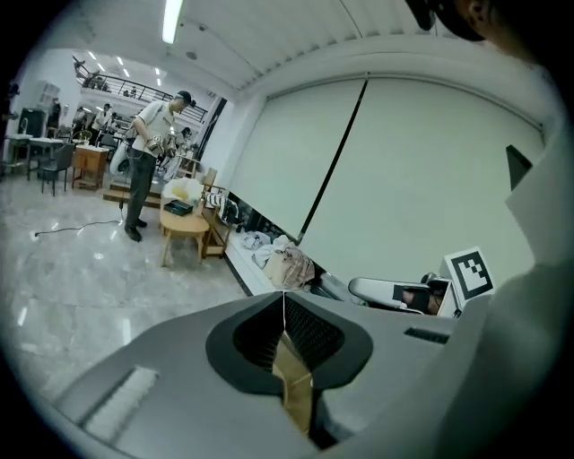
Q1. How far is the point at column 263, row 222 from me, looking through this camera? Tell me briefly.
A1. The camera is 1.94 meters from the point at column 263, row 222.

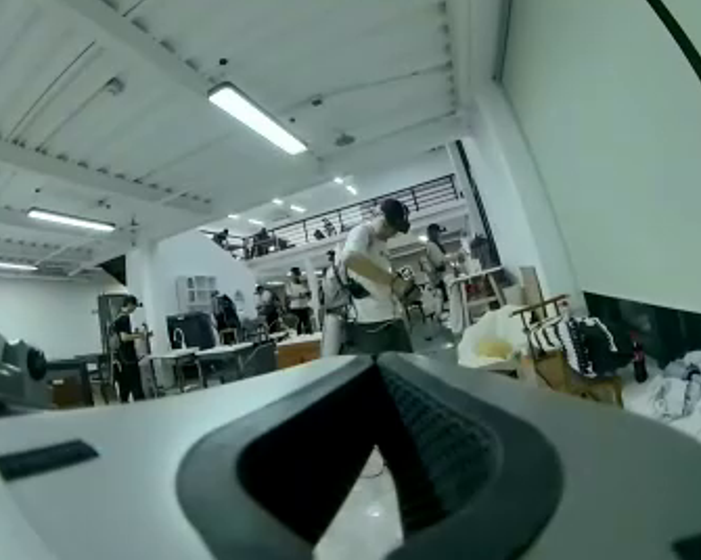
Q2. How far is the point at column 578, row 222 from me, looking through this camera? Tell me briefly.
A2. The camera is 1.65 meters from the point at column 578, row 222.

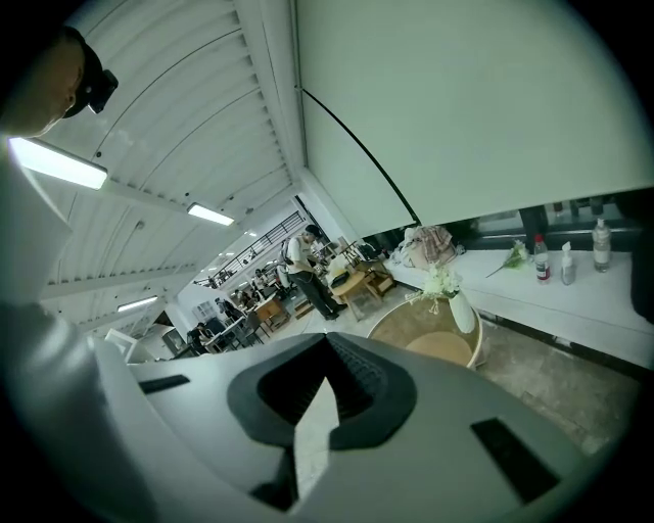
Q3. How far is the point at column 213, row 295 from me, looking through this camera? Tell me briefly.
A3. The camera is 4.33 meters from the point at column 213, row 295.

